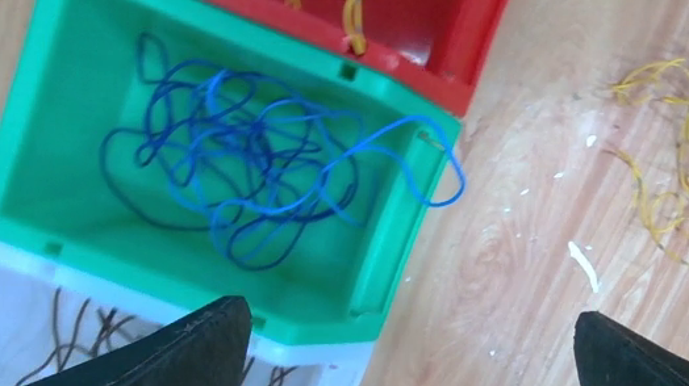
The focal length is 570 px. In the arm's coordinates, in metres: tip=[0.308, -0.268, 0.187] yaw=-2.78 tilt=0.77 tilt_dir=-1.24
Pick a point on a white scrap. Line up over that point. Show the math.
White scrap: pixel (575, 248)
Where the gripper would land: (404, 252)
Offset right in the image ≈ 0.099 m
Offset up in the image ≈ 0.000 m
Image right, in the arm's axes = (cos(yaw), sin(yaw)) = (cos(-2.78), sin(-2.78)) = (-0.935, -0.354)
Image up, in the arm's axes = (-sin(yaw), cos(yaw)) = (0.354, -0.935)
Move = offset right * image right + offset up * image up = 0.099 * (-0.935, -0.354) + 0.000 * (0.354, -0.935) = (-0.093, -0.035) m
New position = tip + move = (0.308, -0.268) + (-0.093, -0.035) = (0.215, -0.303) m
Distance to move = sqrt((-0.093)^2 + (-0.035)^2) = 0.099 m
Lined up already (within 0.02 m)? 0.099 >= 0.02, so no
